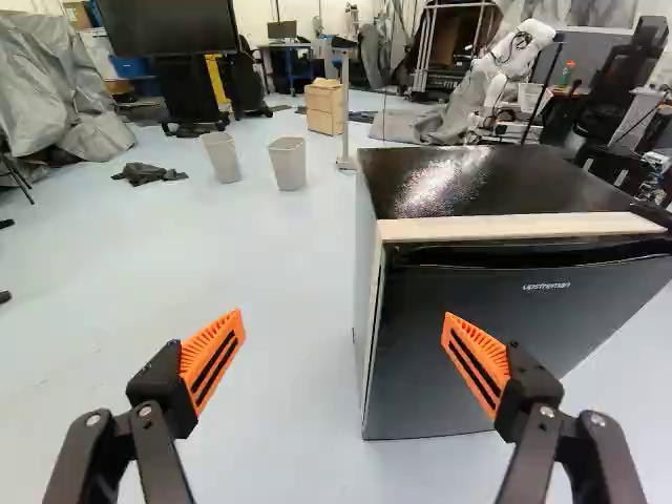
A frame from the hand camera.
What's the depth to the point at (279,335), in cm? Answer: ~115.1 cm.
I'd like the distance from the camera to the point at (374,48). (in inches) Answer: ~265.9 in.
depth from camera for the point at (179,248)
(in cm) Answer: ~165.8 cm.
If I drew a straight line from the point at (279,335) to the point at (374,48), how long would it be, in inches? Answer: ~331.7 in.
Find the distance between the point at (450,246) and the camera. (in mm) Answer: ~333 mm.
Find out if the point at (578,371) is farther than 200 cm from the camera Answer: Nope.
